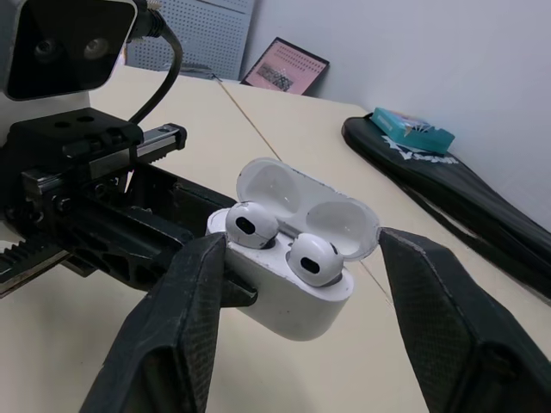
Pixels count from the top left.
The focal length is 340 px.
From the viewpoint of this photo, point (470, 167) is 68.1 centimeters away.
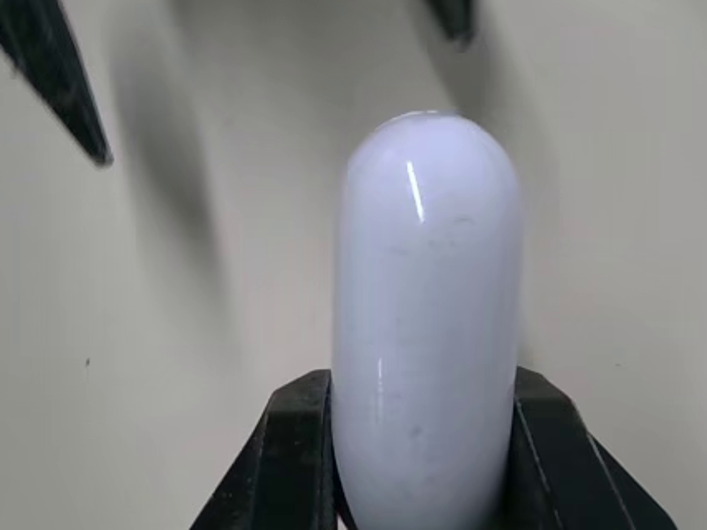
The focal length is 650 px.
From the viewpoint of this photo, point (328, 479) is 6.7 centimeters away.
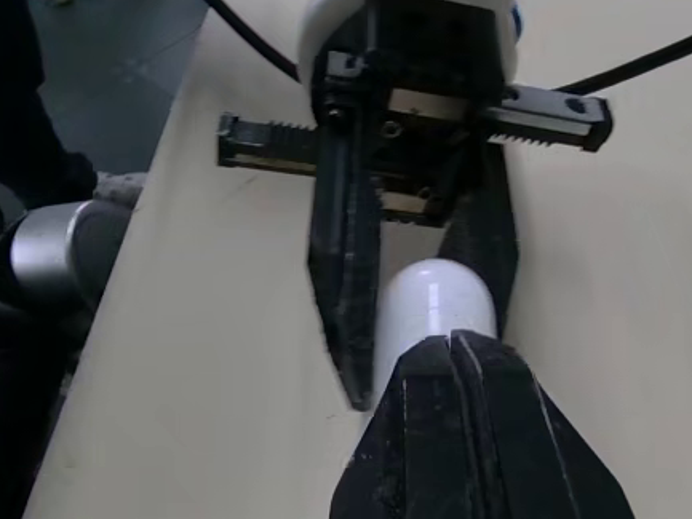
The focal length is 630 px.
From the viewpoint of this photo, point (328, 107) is 15.5 centimeters away.
